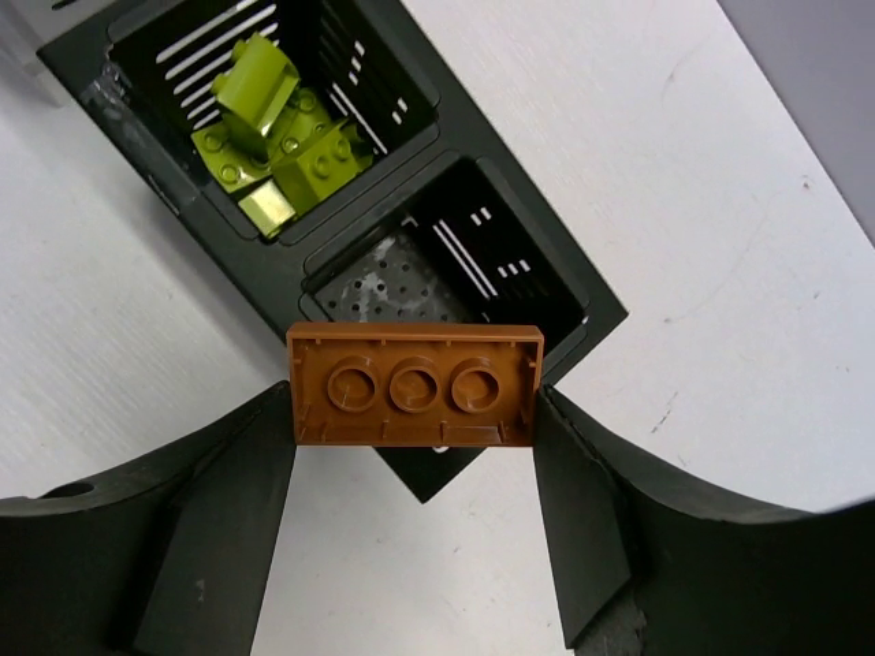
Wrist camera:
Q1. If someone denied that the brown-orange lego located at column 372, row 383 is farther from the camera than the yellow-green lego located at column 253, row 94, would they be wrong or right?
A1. right

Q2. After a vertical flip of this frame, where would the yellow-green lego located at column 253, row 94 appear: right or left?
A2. left

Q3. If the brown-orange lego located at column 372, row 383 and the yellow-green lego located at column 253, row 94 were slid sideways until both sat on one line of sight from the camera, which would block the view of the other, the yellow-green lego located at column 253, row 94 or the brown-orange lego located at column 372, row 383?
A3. the brown-orange lego

